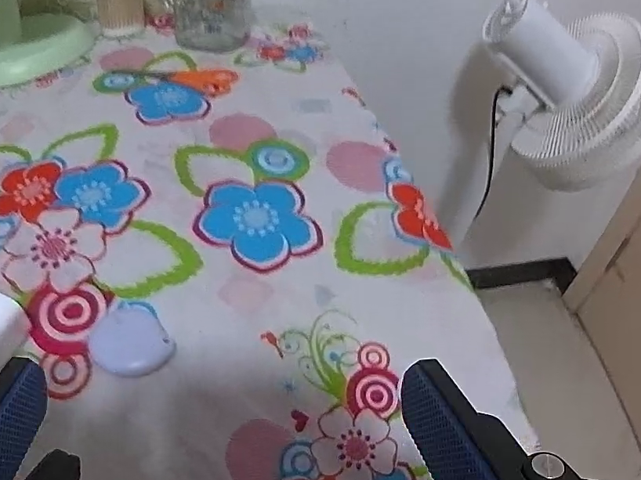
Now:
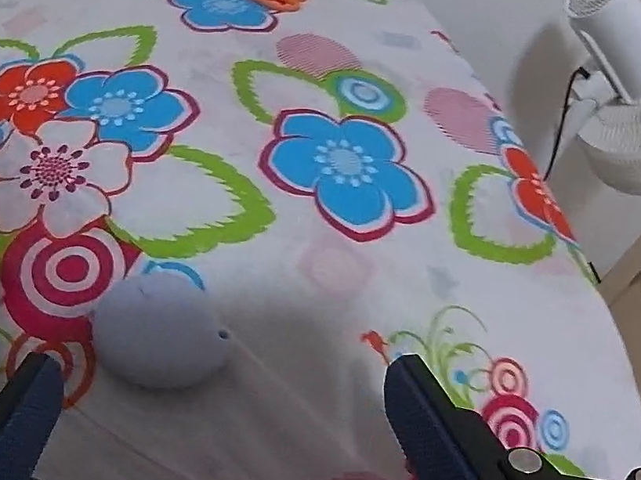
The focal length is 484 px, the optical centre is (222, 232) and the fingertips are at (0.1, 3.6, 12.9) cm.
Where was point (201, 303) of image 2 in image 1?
[155, 324]
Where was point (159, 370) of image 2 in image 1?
[130, 366]
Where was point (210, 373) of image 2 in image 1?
[161, 365]
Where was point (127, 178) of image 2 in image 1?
[103, 248]
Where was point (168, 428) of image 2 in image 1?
[139, 402]
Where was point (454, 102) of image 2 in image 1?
[353, 152]
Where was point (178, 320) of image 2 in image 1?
[141, 336]
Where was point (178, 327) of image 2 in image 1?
[141, 340]
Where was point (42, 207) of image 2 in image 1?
[49, 273]
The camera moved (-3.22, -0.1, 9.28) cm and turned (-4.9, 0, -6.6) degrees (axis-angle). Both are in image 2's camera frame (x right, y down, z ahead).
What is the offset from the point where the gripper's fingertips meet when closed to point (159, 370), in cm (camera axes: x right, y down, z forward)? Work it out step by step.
Same point in image 1: (130, 366)
Lens distortion: small
Without the rotation = (130, 366) rotated by (4.9, 0, 6.6) degrees = (120, 311)
Shift in y = 311 - 370 = -59 px
Pixels from centre = 311 - 232 = 79 px
Depth = (focal length × move down - pixels from centre × move ahead) / shift = (484 × (-0.1) - 79 × 9.28) / (-59) = (-48.4 - 733.12) / (-59) = -781.52 / (-59) = 13.2 cm
Right of the camera ≈ -1.8 cm
Down from the camera ≈ 3.9 cm
Offset = (right, down, depth) - fingertips = (-1.8, 3.9, 13.2) - (0.1, 3.6, 12.9) = (-1.9, 0.3, 0.3) cm
Is that point where the fingertips would close? yes
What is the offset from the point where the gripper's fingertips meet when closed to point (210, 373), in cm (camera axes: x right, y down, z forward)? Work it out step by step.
Same point in image 1: (161, 365)
Lens distortion: small
Without the rotation = (161, 365) rotated by (4.9, 0, 6.6) degrees = (150, 314)
Shift in x = 150 - 210 = -60 px
Pixels from centre = 150 - 222 = -72 px
Depth = (focal length × move right - pixels from centre × move ahead) / shift = (484 × (-3.22) - (-72) × 9.28) / (-60) = (-1558.48 - (-668.16)) / (-60) = -890.32 / (-60) = 14.8 cm
Right of the camera ≈ -0.4 cm
Down from the camera ≈ 4.5 cm
Offset = (right, down, depth) - fingertips = (-0.4, 4.5, 14.8) - (0.1, 3.6, 12.9) = (-0.5, 0.9, 1.9) cm
Is that point where the fingertips would close? no
